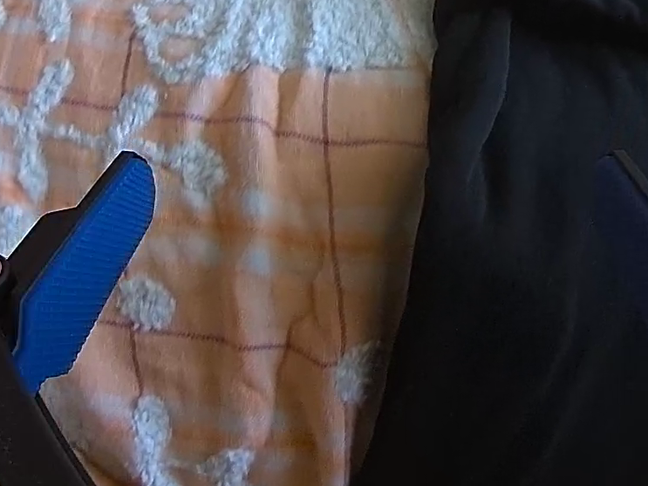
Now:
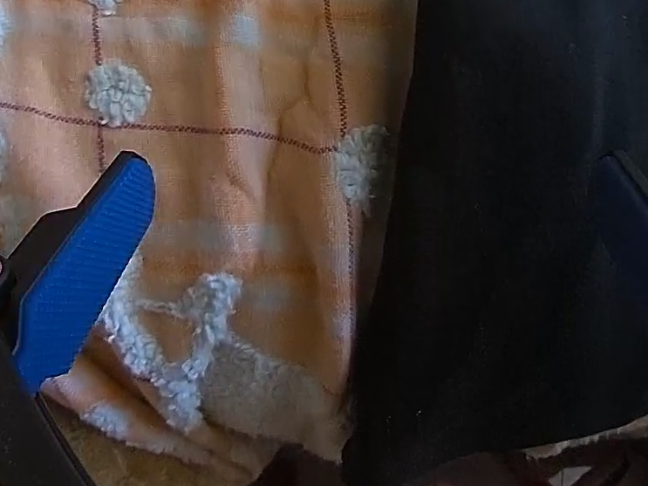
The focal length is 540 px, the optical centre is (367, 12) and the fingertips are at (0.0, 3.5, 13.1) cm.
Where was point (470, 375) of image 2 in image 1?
out of view
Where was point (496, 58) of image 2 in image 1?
[480, 298]
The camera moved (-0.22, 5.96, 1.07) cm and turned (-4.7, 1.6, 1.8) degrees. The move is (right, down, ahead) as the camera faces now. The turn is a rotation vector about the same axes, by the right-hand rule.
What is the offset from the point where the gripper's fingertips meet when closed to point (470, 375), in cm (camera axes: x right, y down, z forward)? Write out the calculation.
Match in image 1: out of view, so can't triangulate
Depth ≈ 12.3 cm
Right of the camera ≈ 2.9 cm
Down from the camera ≈ 10.1 cm
Offset = (right, down, depth) - fingertips = (2.9, 10.1, 12.3) - (0.0, 3.5, 13.1) = (2.9, 6.6, -0.8) cm
Between the fingers? no
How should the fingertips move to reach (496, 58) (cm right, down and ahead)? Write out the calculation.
Match in image 1: (480, 298)
Lens distortion: too large to triangulate
Depth ≈ 13.8 cm
Right of the camera = (x - centre x) * depth / focal length = (496 - 367) * 13.8 / 540 = 3.3 cm
Down from the camera = (y - centre y) * depth / focal length = (58 - 12) * 13.8 / 540 = 1.2 cm
Offset = (right, down, depth) - fingertips = (3.3, 1.2, 13.8) - (0.0, 3.5, 13.1) = (3.3, -2.3, 0.7) cm
Between the fingers? no
